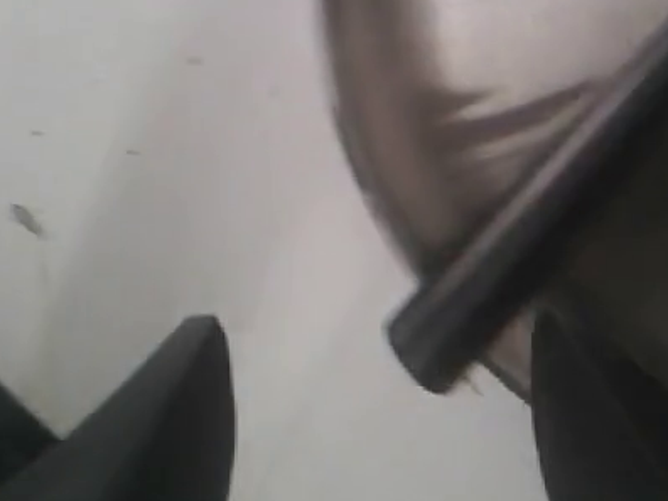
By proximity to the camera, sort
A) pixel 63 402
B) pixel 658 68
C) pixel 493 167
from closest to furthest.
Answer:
pixel 658 68, pixel 493 167, pixel 63 402

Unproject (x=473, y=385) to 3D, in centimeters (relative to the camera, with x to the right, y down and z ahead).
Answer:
(3.8, 3.6, 23.0)

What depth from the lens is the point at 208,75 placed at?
0.253 metres

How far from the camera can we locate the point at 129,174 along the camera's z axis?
0.280 m

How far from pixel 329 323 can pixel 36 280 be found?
126 millimetres

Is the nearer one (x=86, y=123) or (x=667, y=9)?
(x=667, y=9)

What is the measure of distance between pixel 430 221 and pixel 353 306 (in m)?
0.042

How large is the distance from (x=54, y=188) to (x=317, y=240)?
110 mm

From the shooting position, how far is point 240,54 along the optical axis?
0.246 meters

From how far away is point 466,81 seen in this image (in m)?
0.207

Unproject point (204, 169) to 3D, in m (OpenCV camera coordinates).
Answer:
(-0.041, -0.026, 0.262)

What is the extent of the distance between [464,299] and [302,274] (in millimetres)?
61

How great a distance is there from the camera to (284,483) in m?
0.272

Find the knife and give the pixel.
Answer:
(582, 166)

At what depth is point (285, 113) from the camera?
24.2cm

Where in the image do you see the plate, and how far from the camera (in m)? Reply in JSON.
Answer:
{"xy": [348, 115], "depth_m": 0.225}

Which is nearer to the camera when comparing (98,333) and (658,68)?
(658,68)

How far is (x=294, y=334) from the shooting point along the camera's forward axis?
25.7 centimetres

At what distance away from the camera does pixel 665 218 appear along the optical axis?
19.1cm
